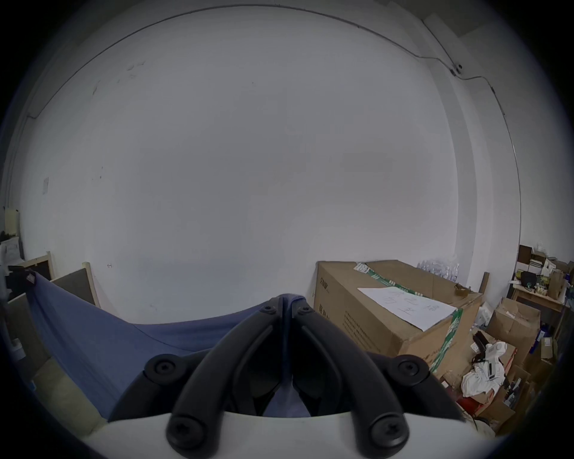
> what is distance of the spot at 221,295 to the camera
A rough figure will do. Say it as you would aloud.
seventy-nine centimetres
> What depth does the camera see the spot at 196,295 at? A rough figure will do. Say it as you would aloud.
seventy-six centimetres
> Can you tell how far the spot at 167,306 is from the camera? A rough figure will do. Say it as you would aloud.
seventy-four centimetres
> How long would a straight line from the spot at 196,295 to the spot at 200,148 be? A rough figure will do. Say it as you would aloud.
seventy-four centimetres
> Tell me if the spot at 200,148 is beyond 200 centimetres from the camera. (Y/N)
N
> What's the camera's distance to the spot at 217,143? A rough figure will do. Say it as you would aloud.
seventy-one centimetres
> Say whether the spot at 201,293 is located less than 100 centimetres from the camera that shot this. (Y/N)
Y
